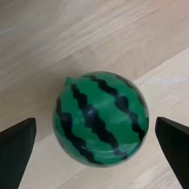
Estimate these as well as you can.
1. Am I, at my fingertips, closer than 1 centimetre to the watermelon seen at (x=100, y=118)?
no
